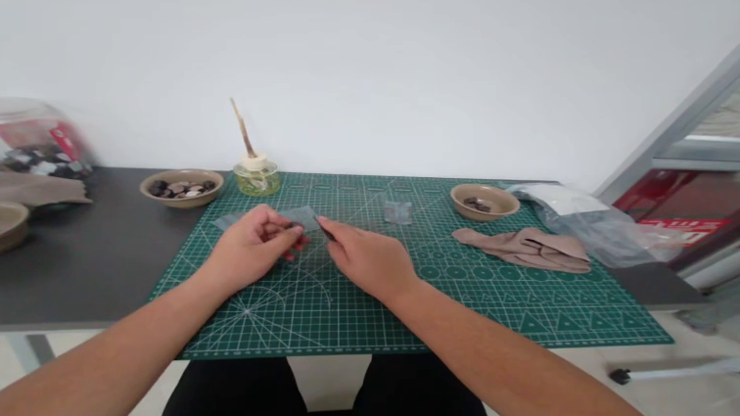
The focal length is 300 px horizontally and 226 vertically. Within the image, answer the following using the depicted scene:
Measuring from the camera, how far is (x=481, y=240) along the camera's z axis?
45.6 centimetres

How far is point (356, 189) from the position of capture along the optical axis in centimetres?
58.2

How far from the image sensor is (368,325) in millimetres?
320

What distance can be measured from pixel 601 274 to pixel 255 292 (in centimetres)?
47.0

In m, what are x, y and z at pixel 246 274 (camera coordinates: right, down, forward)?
(-0.129, 0.093, 0.309)

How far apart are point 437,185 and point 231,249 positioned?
439 millimetres

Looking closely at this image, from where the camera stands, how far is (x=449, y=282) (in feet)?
1.251

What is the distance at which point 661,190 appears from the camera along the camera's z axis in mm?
1505

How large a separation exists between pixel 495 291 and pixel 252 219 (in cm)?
31.6

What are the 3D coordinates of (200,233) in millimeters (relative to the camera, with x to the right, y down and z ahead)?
(-240, 49, 426)

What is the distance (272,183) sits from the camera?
1.811ft

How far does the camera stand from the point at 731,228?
1154 millimetres

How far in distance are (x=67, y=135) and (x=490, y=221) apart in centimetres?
73.0

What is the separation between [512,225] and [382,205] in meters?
0.226

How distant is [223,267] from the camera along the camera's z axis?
11.82 inches

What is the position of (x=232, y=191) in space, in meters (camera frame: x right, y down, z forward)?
(-0.240, -0.037, 0.535)

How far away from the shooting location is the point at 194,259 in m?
0.381
